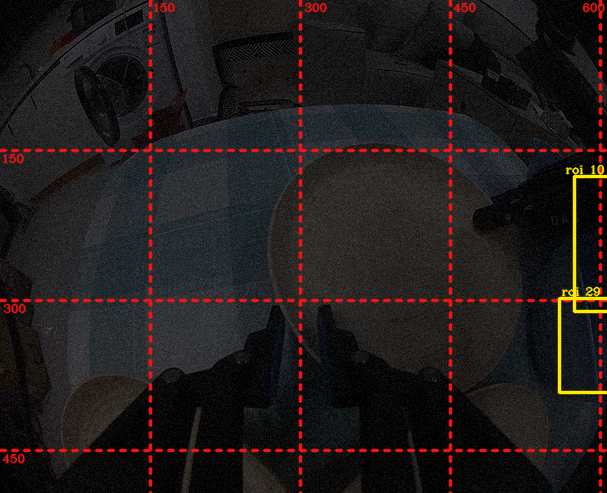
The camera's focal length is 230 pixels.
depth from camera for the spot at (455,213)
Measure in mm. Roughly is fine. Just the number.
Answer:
171
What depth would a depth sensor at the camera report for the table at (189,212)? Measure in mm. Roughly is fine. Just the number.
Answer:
192
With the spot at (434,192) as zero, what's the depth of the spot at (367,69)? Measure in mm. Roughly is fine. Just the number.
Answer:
555
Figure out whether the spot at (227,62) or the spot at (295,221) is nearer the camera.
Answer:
spot at (295,221)
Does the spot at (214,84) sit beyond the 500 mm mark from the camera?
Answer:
yes
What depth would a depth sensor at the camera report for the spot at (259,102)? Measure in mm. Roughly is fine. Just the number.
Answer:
1195
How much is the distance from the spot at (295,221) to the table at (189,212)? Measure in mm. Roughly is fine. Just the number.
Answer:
105
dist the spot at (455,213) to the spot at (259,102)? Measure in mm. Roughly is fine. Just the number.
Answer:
1406
